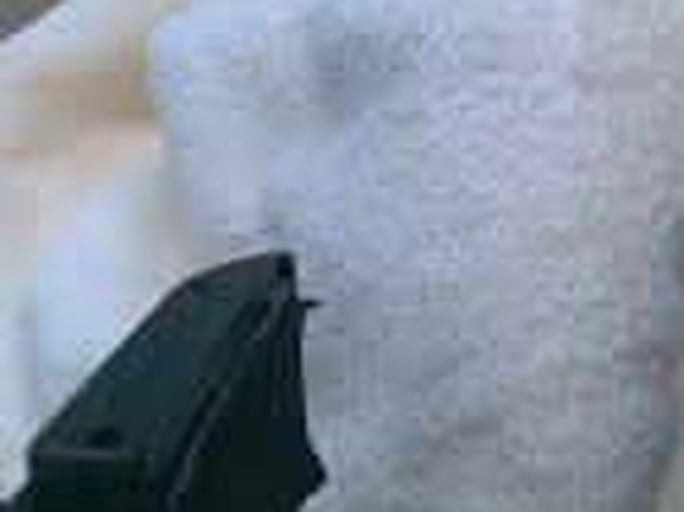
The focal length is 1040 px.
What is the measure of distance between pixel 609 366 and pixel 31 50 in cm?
19.4

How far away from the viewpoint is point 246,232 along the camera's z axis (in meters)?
0.180

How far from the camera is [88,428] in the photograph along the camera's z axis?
0.242ft

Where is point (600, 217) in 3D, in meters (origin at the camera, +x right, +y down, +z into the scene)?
(0.030, -0.004, 0.118)

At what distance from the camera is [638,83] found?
121mm

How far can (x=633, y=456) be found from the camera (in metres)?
0.116

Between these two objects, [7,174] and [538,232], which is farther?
[7,174]

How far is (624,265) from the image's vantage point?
0.384ft

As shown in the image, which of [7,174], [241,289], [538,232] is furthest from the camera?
[7,174]

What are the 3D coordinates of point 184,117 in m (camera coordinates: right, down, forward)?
(-0.027, -0.025, 0.191)

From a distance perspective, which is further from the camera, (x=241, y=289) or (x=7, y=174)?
(x=7, y=174)

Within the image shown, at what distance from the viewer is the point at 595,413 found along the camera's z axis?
0.115 metres

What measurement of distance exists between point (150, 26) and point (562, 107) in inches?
6.64

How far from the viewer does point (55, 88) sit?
0.268 meters

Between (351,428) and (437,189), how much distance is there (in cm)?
3.1

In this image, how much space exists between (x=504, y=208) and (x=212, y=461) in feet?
0.179

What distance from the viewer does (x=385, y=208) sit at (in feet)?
0.422

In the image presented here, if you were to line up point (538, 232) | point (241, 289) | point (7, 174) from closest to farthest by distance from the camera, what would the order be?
1. point (241, 289)
2. point (538, 232)
3. point (7, 174)

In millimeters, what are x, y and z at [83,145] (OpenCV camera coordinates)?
(-63, -28, 274)

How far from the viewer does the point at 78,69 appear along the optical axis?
0.269 meters

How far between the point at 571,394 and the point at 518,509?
0.014 metres

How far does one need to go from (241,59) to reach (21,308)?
2.77 inches
